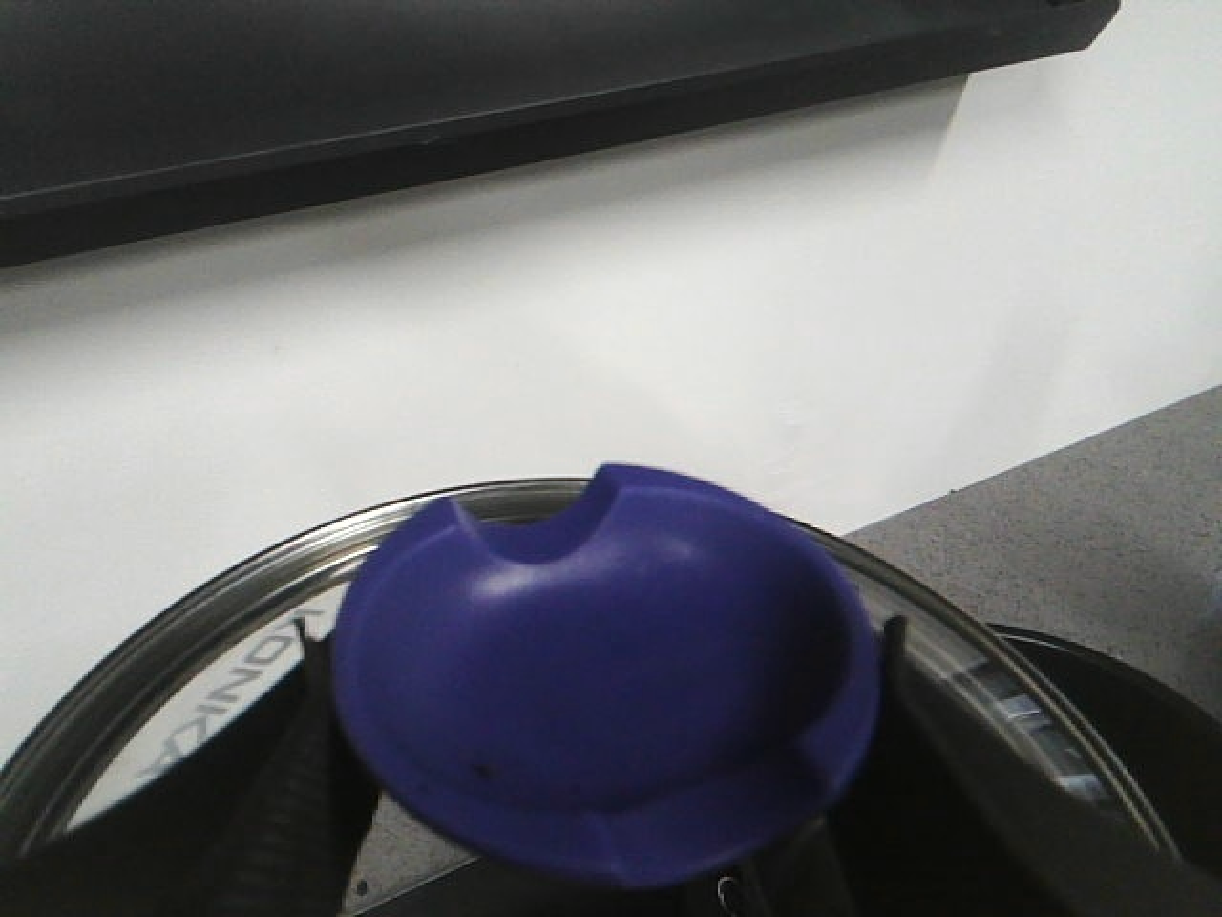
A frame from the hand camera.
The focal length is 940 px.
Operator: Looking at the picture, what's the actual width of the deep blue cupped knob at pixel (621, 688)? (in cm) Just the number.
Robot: 5.4
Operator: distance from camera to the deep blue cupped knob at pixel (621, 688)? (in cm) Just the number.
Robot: 10.2
